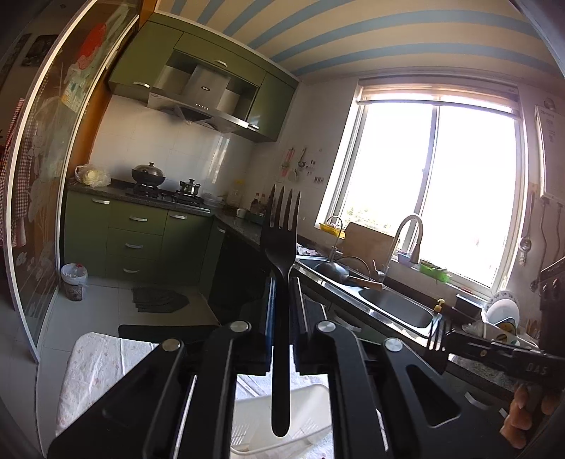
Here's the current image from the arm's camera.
Which sits closer to the camera, point <332, 210> or point <364, 361>, in this frame? Reply in plain English.

When point <332, 210> and point <364, 361> are compared by distance to the camera, the closer is point <364, 361>.

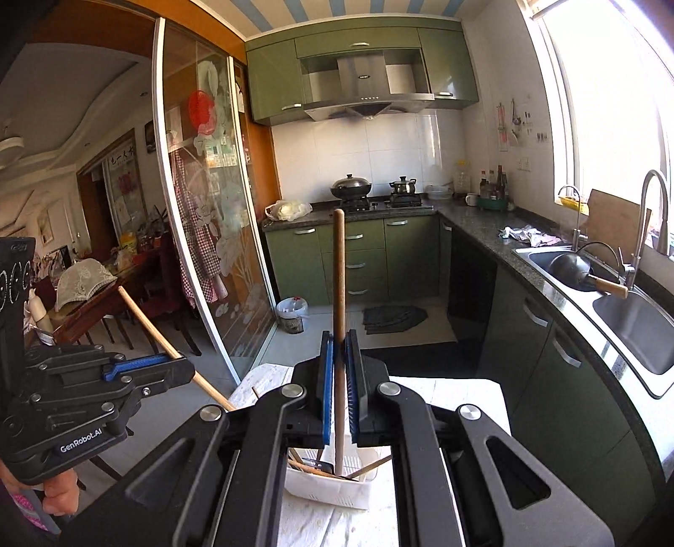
Which sits closer to the camera, point <133, 153> or point <520, 134>, in this frame? Reply in plain English.

When point <133, 153> and point <520, 134> are compared by distance to the camera, the closer is point <520, 134>.

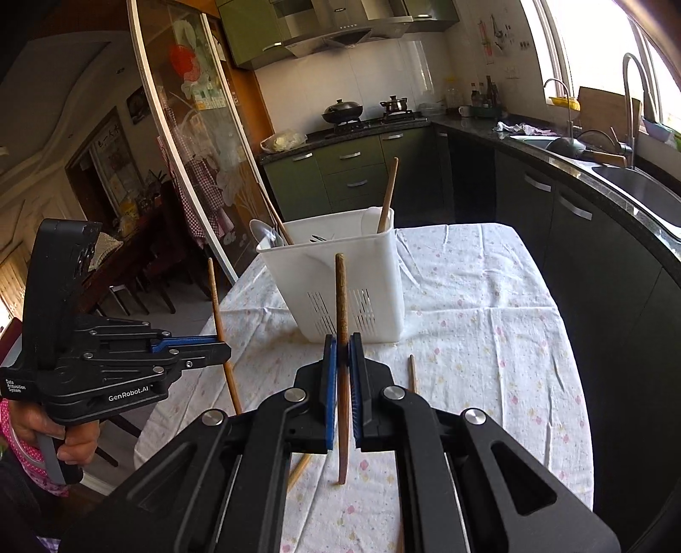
Which sits closer to the camera, point <121, 266> or point <534, 409>, in this frame? Reply in plain English.

When point <121, 266> and point <534, 409> are compared by distance to the camera, the closer is point <534, 409>.

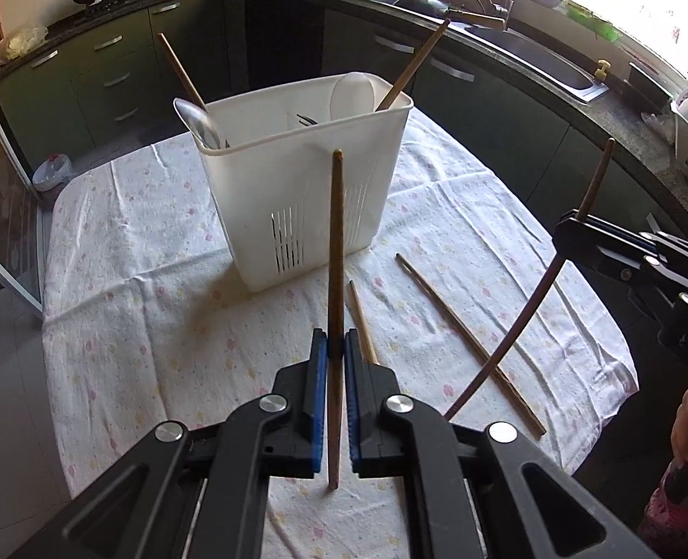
Which sits closer to the camera, point <198, 51> or point <493, 233>, in this frame? Reply in plain English.

When point <198, 51> and point <493, 233> are compared by distance to the camera, the closer is point <493, 233>.

